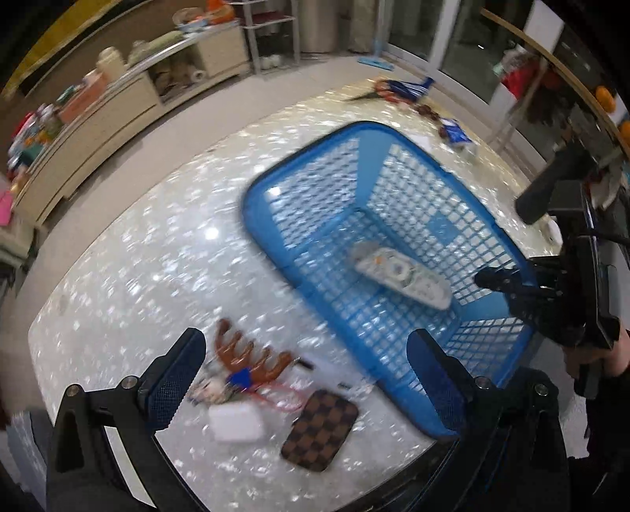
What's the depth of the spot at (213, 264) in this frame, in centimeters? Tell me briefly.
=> It's 32.3 cm away.
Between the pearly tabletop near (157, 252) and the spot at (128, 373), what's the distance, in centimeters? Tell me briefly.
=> They're about 20.4 cm apart.
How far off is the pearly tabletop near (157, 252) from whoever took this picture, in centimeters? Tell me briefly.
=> Estimated at 33.1 cm.
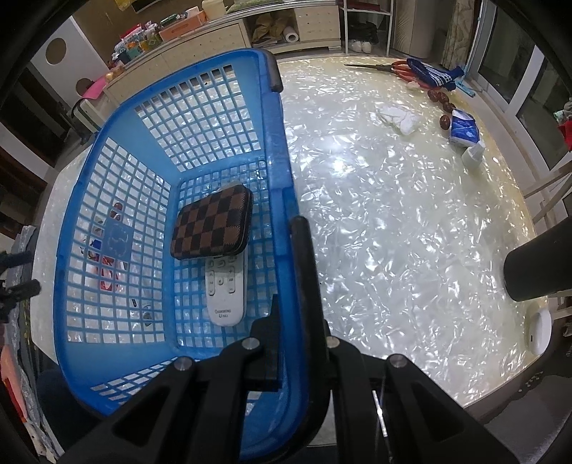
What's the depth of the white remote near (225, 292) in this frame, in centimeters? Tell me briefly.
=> It's 18.3 cm away.
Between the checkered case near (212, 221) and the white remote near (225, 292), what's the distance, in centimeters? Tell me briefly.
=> They're about 6.3 cm apart.
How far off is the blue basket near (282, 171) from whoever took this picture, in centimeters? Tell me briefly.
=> Estimated at 8.1 cm.
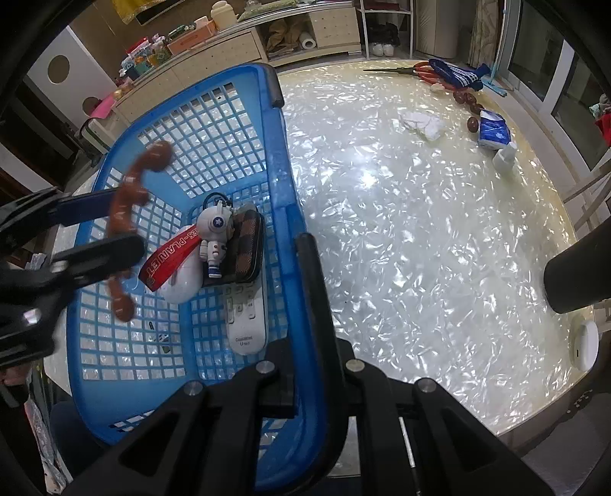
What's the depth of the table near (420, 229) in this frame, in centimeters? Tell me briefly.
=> It's 20.8 cm away.
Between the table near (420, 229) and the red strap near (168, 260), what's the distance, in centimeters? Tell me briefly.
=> They're about 22.5 cm apart.
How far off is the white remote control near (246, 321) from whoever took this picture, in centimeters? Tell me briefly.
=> Estimated at 18.5 cm.
